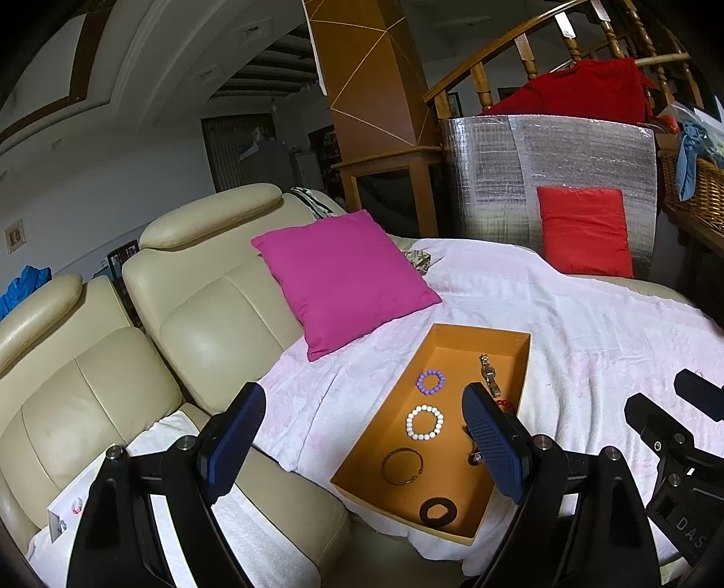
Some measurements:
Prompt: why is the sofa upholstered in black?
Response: The sofa isn't black, it's cream/beige.

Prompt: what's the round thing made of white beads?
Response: a bracelet

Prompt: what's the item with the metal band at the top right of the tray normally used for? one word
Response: timekeeping

Prompt: The orange tray at (521, 358): less than 0.2 m from camera? Yes or no?
Response: no

Prompt: Is the spot at pixel (532, 186) more distant from the camera than 0.52 m? Yes or no?
Response: yes

